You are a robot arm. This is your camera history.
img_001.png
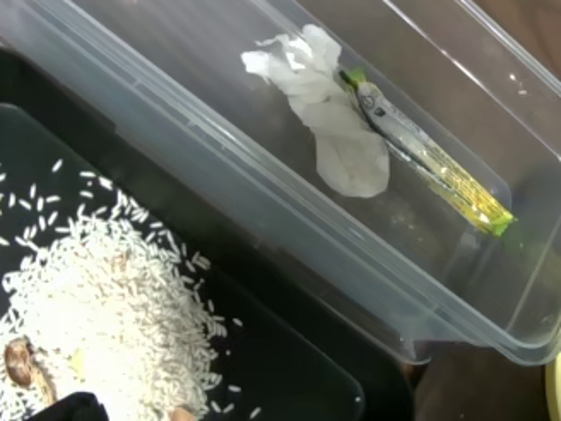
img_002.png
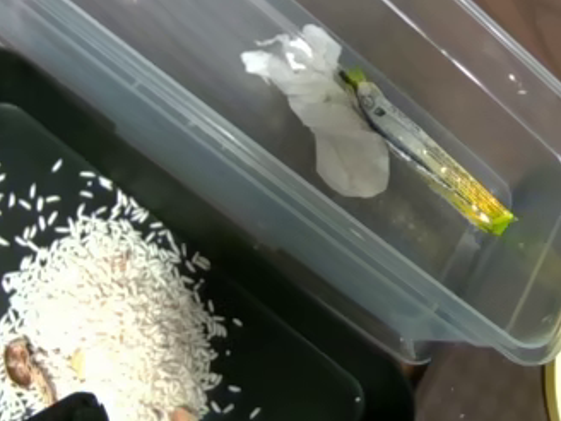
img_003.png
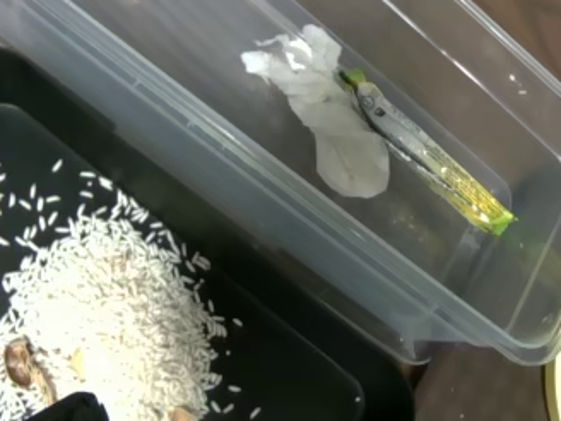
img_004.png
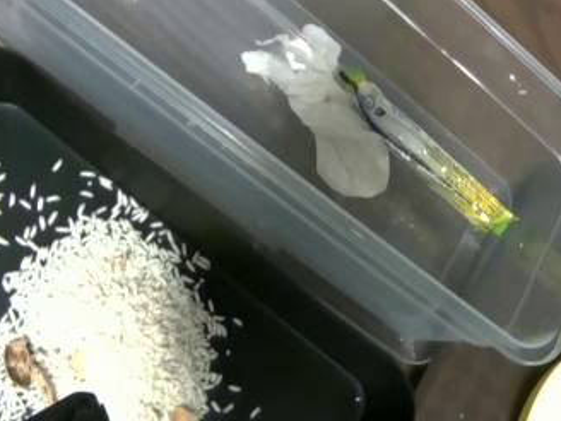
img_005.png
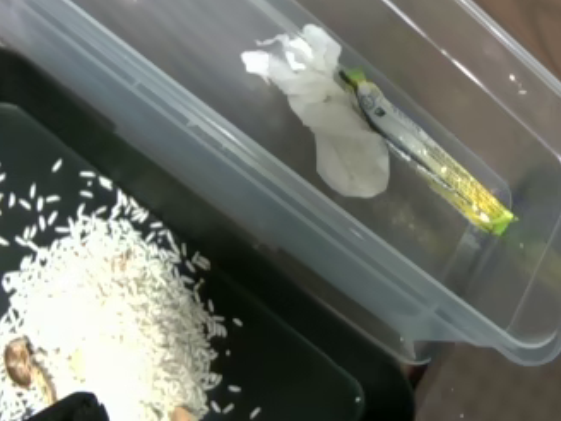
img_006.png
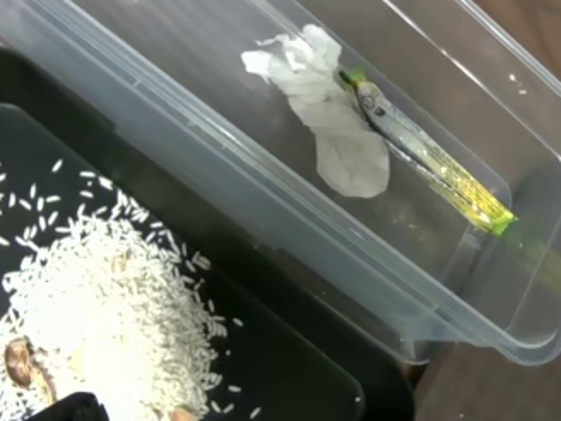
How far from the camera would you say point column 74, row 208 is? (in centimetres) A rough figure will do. 29 cm
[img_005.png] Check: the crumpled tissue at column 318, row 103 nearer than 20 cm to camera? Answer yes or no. No
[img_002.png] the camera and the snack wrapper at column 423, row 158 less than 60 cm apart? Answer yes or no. Yes
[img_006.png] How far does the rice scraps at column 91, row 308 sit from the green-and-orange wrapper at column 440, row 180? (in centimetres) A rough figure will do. 19 cm
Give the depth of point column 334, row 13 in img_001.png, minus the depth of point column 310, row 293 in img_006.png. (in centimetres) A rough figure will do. 6 cm
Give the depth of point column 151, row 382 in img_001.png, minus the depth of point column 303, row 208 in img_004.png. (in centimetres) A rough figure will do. 5 cm
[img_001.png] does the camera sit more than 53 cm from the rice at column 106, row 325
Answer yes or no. No
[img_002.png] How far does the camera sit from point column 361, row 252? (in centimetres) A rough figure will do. 23 cm
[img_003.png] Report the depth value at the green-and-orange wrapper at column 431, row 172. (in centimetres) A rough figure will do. 31 cm
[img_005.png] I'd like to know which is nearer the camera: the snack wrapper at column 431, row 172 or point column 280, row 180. Point column 280, row 180
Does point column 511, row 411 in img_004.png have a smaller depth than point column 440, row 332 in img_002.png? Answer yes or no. No
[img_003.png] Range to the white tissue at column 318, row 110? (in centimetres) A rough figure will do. 30 cm
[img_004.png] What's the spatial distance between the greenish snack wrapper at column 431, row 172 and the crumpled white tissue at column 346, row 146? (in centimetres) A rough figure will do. 5 cm
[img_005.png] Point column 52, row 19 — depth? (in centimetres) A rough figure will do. 22 cm
